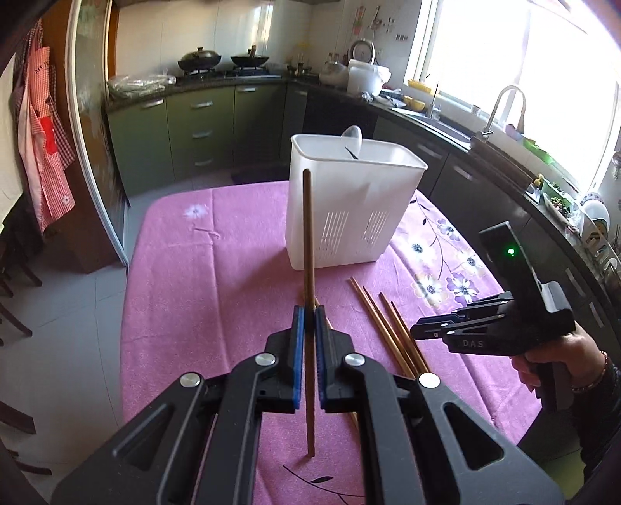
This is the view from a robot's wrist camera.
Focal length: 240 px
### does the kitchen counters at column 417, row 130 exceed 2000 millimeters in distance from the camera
No.

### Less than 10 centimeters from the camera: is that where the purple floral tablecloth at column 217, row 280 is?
No.

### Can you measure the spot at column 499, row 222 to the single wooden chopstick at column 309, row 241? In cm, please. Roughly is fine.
Roughly 88 centimeters.

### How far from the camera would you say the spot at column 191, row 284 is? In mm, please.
Roughly 267 millimeters.

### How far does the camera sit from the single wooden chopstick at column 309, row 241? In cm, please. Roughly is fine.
Roughly 13 centimeters.

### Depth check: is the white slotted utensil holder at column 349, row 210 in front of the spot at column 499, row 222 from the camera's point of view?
Yes.

